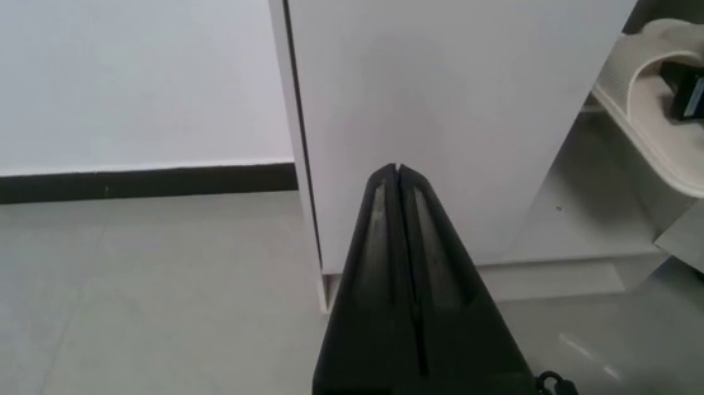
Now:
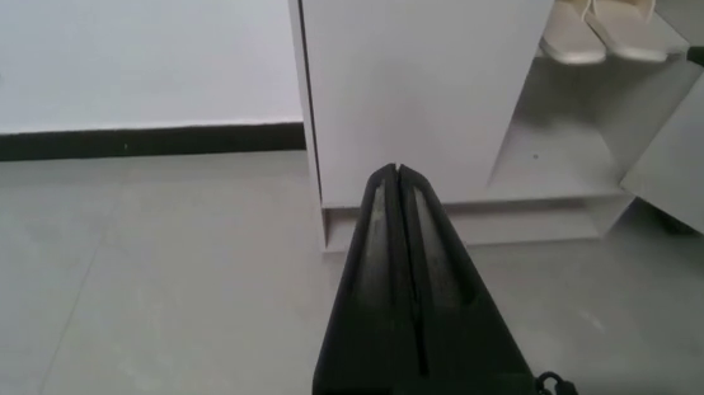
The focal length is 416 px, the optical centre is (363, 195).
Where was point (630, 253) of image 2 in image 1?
[663, 312]
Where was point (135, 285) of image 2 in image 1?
[111, 352]
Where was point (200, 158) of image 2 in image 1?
[187, 199]
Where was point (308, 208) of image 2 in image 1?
[304, 259]
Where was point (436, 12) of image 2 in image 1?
[459, 79]
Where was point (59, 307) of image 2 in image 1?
[23, 381]
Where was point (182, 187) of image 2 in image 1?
[166, 234]
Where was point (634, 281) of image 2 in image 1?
[669, 347]
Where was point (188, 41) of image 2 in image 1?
[170, 79]
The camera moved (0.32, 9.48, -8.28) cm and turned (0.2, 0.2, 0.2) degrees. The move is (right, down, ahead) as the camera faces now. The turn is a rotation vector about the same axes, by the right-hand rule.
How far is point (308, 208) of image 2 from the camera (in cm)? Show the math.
Same point in image 1: (304, 259)
Lens distortion: small
Without the rotation = (304, 259) rotated by (-0.2, -0.2, -0.2) degrees = (303, 261)
Disparity in y = 261 - 208 = 53 px
Pixels from centre = 261 - 195 = 66 px
Depth = (focal length * move down - pixels from centre * move ahead) / disparity = (416 * 9.48 - 66 * (-8.28)) / 53 = (3943.68 - (-546.48)) / 53 = 4490.16 / 53 = 84.7 cm
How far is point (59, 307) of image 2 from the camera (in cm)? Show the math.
Same point in image 1: (23, 381)
Lens distortion: small
Without the rotation = (23, 381) rotated by (-0.2, -0.2, -0.2) degrees = (21, 384)
Disparity in y = 384 - 307 = 77 px
Pixels from centre = 384 - 195 = 189 px
Depth = (focal length * move down - pixels from centre * move ahead) / disparity = (416 * 9.48 - 189 * (-8.28)) / 77 = (3943.68 - (-1564.92)) / 77 = 5508.6 / 77 = 71.5 cm
